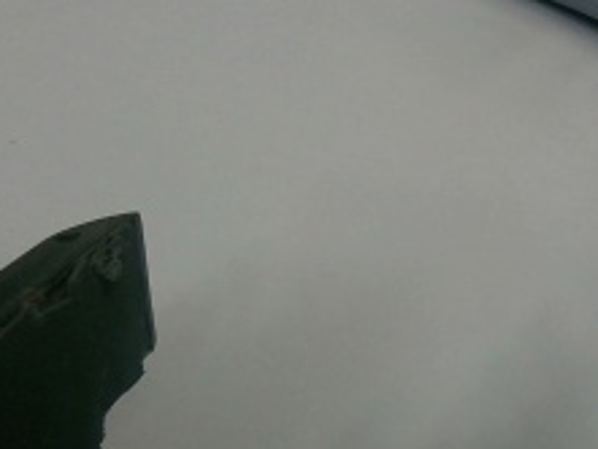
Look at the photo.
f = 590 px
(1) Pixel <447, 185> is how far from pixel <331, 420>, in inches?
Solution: Close to 3.4 in.
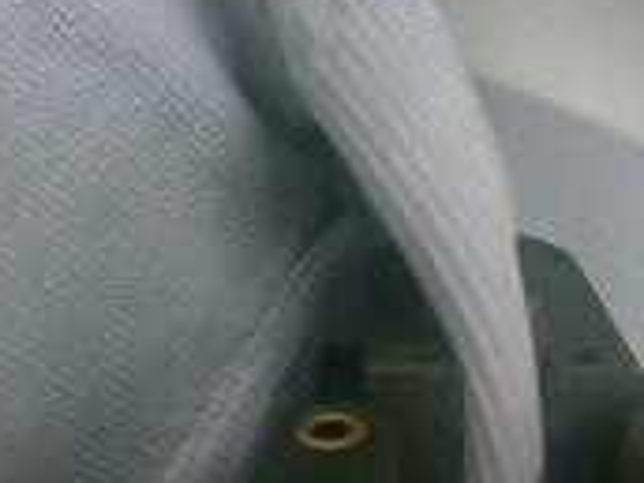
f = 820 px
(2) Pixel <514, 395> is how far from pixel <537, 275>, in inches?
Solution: Close to 1.0 in.
